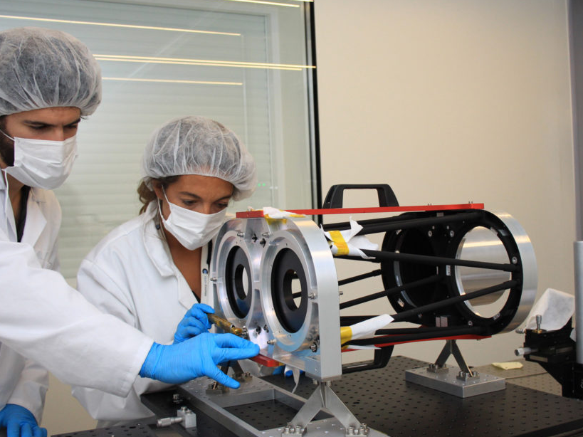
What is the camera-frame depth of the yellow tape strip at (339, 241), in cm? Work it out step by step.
Edge pixels: (334, 230), (341, 255)
Actual size across the line of sight ≈ 4.0 cm
Apparent size = √((341 − 334)² + (255 − 230)²) = 26 px
Focal length ≈ 590 px
Depth = focal length × actual size / apparent size = 590 × 4.0 / 26 = 90.8 cm
